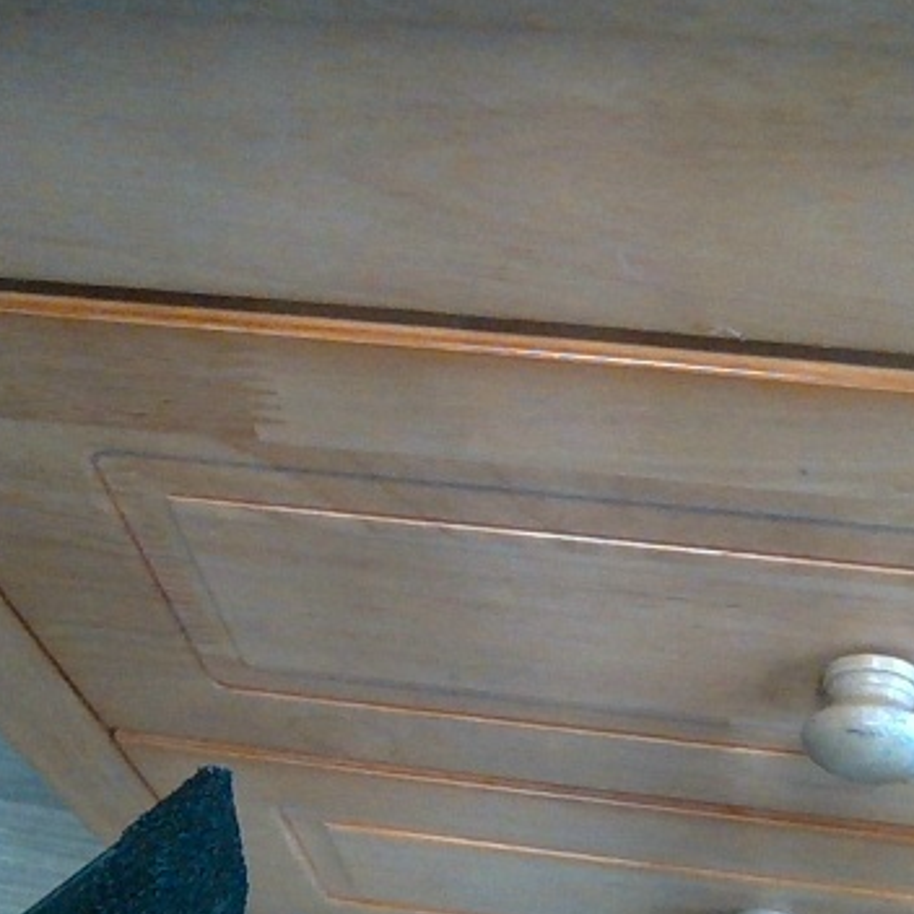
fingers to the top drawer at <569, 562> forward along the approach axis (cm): 8.4
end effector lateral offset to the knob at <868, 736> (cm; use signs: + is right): +4.5
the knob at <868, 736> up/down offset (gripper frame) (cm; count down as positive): +4.6
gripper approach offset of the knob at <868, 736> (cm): 6.6
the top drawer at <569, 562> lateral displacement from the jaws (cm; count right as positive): -0.7
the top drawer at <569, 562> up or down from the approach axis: down
